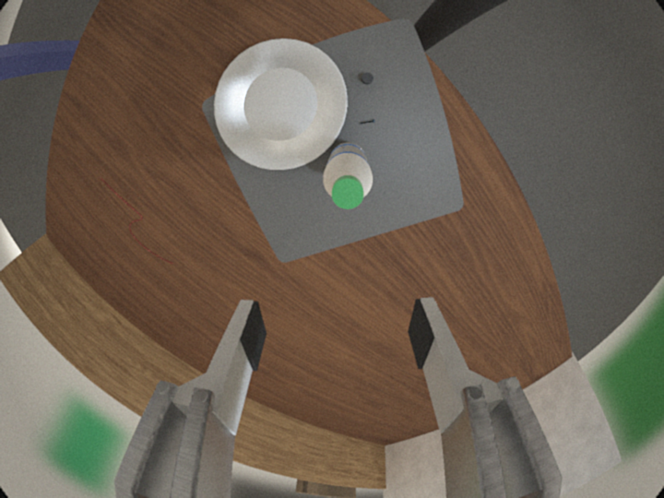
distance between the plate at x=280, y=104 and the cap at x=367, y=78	13.2 cm
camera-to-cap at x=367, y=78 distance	29.5 cm
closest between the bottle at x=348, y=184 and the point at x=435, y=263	The bottle at x=348, y=184
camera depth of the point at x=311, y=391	74.5 cm
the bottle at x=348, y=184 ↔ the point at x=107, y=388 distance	87.2 cm
